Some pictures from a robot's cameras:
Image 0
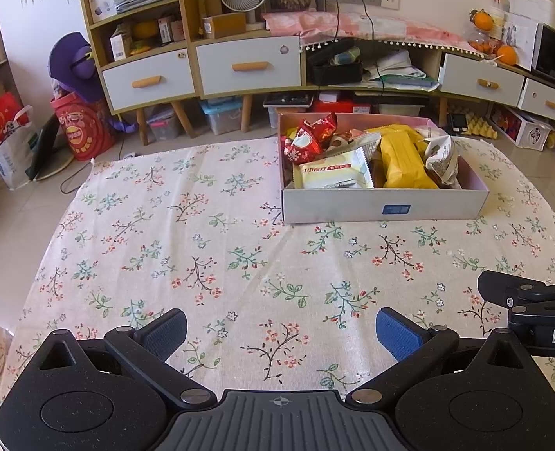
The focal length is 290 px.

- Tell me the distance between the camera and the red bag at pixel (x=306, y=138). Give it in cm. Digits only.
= 32.4
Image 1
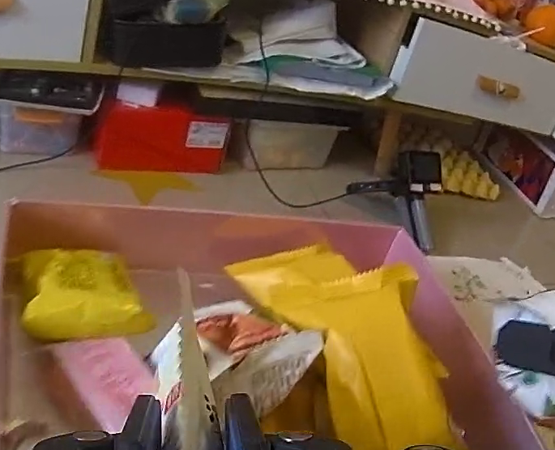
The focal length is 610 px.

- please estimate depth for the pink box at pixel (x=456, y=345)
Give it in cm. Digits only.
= 34.1
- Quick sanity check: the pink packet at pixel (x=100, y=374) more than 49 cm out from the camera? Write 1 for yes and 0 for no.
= 0
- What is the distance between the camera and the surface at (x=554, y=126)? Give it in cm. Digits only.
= 129.7
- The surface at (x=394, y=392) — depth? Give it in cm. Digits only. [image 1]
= 24.5
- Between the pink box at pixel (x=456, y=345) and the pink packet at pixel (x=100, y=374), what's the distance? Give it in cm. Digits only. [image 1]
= 20.5
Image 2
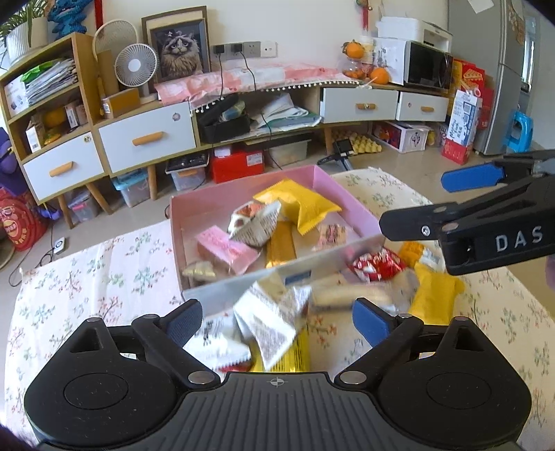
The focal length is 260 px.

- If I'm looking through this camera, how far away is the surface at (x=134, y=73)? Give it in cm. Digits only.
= 74.5
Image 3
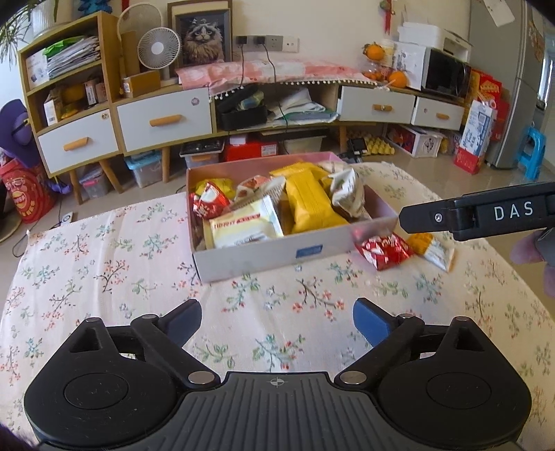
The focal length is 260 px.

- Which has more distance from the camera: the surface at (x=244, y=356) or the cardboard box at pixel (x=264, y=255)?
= cardboard box at pixel (x=264, y=255)
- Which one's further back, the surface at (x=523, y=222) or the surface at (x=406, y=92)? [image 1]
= surface at (x=523, y=222)
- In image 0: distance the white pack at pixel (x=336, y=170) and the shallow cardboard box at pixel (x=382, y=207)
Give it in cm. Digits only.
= 6.6
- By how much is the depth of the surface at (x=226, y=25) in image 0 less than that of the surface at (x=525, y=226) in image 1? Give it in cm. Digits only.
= 53.7
